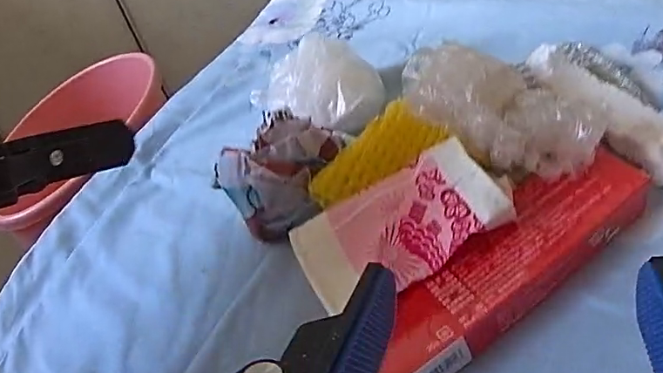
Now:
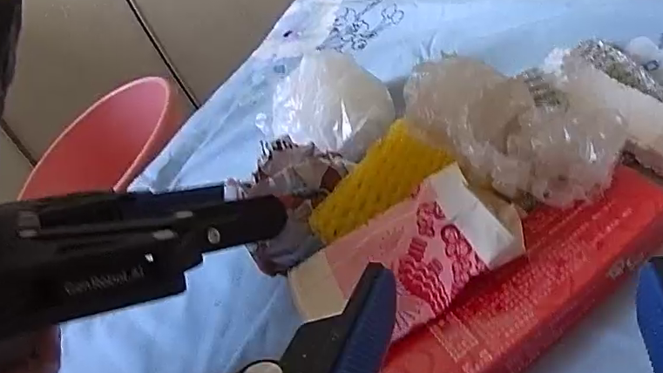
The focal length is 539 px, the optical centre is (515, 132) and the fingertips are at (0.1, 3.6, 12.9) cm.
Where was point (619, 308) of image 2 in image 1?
[599, 273]
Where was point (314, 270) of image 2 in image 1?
[313, 230]
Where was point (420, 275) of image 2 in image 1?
[419, 236]
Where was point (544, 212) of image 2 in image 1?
[532, 184]
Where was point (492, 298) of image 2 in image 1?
[486, 258]
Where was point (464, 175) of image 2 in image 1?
[464, 146]
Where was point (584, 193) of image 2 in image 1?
[571, 168]
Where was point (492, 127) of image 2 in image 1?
[493, 104]
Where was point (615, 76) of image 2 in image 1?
[594, 73]
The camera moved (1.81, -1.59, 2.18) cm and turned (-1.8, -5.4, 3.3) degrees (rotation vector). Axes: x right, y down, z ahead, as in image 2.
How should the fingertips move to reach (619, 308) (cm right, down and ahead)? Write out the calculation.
Match in image 1: (599, 273)
Lens distortion: small
Corrected for the turn = (599, 273) rotated by (1.8, 5.4, -3.3) degrees = (659, 251)
Shift in y = 251 − 308 = -57 px
Pixels from centre = 251 − 132 = 119 px
Depth = (focal length × move down − pixels from centre × move ahead) / shift = (539 × (-1.59) − 119 × 2.18) / (-57) = (-857.01 − 259.42) / (-57) = -1116.43 / (-57) = 19.6 cm
Right of the camera ≈ 4.0 cm
Down from the camera ≈ 6.7 cm
Offset = (right, down, depth) − fingertips = (4.0, 6.7, 19.6) − (0.1, 3.6, 12.9) = (3.9, 3.1, 6.7) cm
Between the fingers? no
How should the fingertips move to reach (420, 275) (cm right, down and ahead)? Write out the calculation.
Match in image 1: (419, 236)
Lens distortion: small
Corrected for the turn = (419, 236) rotated by (1.8, 5.4, -3.3) degrees = (477, 221)
Shift in x = 477 − 420 = 57 px
Pixels from centre = 477 − 515 = -38 px
Depth = (focal length × move right − pixels from centre × move ahead) / shift = (539 × 1.81 − (-38) × 2.18) / 57 = (975.59 − (-82.84)) / 57 = 1058.43 / 57 = 18.6 cm
Right of the camera ≈ -3.4 cm
Down from the camera ≈ 5.1 cm
Offset = (right, down, depth) − fingertips = (-3.4, 5.1, 18.6) − (0.1, 3.6, 12.9) = (-3.5, 1.5, 5.7) cm
Between the fingers? no
